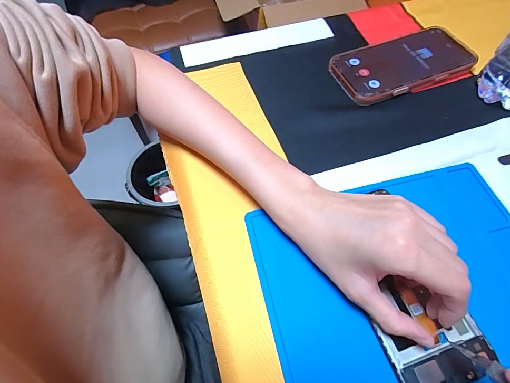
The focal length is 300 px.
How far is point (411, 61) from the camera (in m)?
0.350
